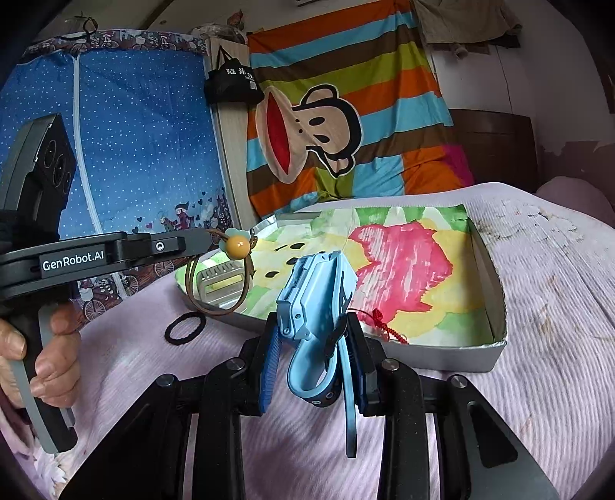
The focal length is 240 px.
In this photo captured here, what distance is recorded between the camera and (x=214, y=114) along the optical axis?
3.617 feet

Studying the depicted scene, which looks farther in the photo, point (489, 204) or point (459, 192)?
point (459, 192)

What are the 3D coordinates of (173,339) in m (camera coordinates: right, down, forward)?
(-0.146, 0.087, 0.215)

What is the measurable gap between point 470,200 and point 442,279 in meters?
0.204

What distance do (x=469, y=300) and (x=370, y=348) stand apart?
0.167 metres

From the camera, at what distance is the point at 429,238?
292 mm

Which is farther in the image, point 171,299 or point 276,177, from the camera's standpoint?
point 276,177

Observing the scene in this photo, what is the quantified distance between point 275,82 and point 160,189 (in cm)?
107.3

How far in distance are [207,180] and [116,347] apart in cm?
104.4

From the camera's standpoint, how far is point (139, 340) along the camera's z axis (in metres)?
0.212

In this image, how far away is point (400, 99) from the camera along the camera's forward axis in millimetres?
1086

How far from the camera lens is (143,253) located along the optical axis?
10.0 centimetres

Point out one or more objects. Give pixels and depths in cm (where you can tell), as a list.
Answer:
- red knotted cord (379, 323)
- light blue watch (314, 292): 11.0 cm
- shallow grey box (495, 292): 16.1 cm
- black hair tie (186, 327)

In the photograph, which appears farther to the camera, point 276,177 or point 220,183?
point 276,177

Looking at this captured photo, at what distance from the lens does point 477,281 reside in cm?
20.8

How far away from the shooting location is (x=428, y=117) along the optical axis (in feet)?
3.490

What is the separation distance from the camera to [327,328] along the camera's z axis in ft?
0.355

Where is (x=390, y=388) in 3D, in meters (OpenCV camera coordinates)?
(0.028, 0.044, 0.068)
